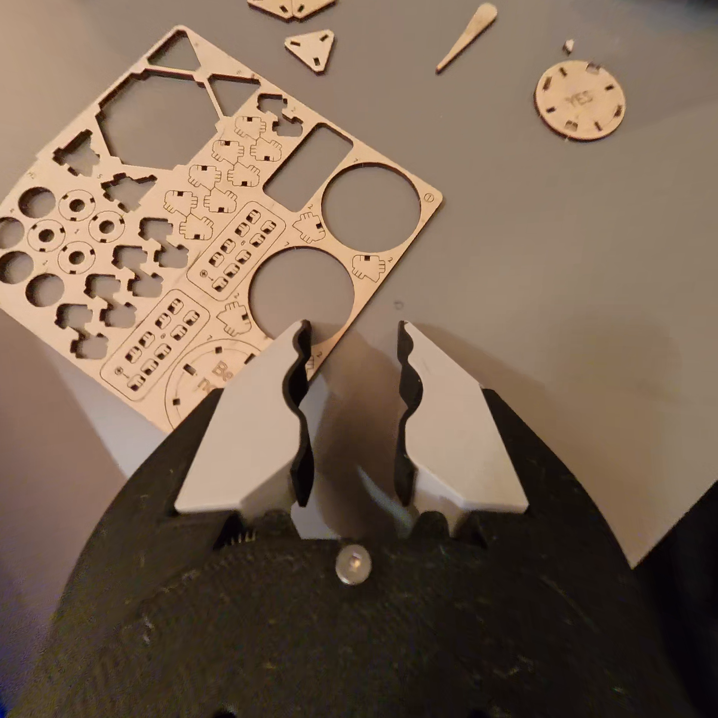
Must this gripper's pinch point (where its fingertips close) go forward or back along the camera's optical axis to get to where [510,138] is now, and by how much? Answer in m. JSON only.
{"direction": "forward", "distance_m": 0.022}

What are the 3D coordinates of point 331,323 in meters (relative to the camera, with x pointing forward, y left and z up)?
(0.154, 0.014, 0.018)

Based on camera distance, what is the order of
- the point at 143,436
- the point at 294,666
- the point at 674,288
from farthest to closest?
1. the point at 674,288
2. the point at 143,436
3. the point at 294,666

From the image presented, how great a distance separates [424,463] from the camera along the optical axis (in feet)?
0.233

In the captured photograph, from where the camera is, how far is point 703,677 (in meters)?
0.147

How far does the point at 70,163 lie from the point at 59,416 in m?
0.134

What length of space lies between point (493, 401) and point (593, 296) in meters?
0.120

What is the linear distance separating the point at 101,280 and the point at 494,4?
0.286 m

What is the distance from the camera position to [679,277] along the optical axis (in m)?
0.164

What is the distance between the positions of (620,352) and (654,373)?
0.020 m

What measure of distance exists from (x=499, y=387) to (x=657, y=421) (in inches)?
3.18

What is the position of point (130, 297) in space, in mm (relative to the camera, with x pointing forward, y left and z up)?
(150, 113, 31)

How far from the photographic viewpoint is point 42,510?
0.135 meters

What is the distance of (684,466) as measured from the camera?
148 millimetres

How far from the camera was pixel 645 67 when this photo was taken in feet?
0.610

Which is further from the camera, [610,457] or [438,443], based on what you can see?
[610,457]

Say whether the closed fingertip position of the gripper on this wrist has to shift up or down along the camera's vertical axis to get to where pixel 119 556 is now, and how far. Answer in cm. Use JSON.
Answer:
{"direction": "down", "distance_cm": 5.0}

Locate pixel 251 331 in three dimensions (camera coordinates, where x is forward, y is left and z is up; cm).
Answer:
(15.1, 5.4, 1.4)

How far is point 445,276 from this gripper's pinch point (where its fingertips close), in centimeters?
5.5

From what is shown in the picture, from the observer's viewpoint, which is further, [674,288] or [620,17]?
[620,17]

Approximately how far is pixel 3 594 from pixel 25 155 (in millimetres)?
215

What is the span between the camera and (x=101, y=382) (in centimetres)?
14.2

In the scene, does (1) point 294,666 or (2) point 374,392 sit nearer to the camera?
(1) point 294,666

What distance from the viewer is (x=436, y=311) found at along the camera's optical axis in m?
0.157

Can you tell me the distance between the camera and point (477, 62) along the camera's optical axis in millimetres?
183

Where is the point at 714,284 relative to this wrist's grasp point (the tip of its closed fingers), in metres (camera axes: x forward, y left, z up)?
(0.011, -0.193, 0.026)

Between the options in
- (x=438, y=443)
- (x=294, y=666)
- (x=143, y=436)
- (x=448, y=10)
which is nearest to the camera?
(x=294, y=666)
